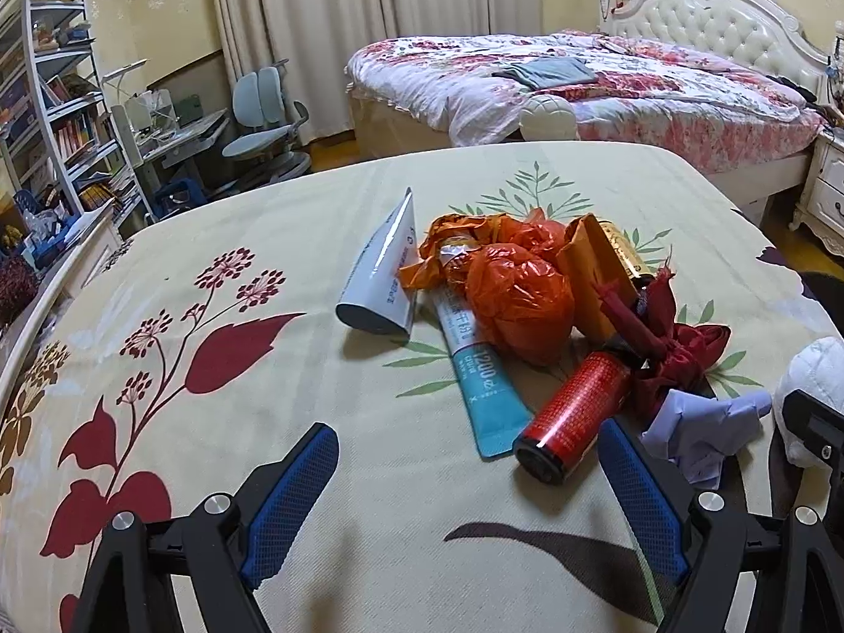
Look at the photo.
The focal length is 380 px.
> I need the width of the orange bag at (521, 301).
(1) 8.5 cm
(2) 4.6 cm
2
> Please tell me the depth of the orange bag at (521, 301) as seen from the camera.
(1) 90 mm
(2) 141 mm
2
